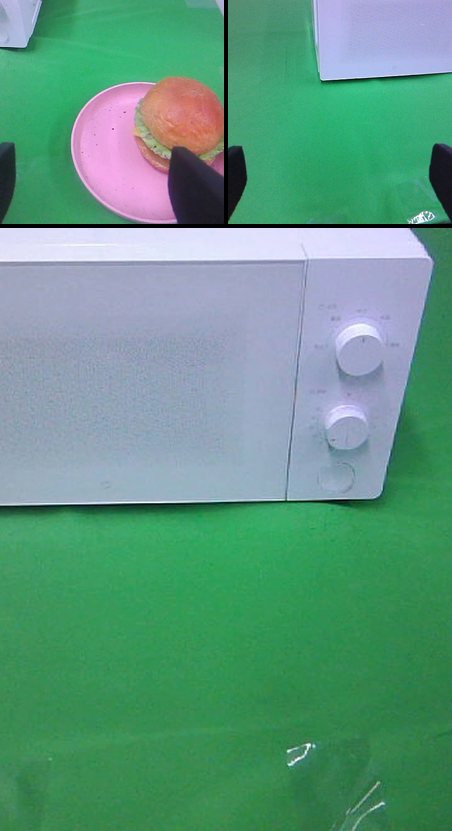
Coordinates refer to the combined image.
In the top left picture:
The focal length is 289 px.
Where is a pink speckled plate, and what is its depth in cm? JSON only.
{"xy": [104, 155], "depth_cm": 40.1}
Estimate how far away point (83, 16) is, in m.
0.616
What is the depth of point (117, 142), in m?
0.416
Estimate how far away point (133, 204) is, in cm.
36.0
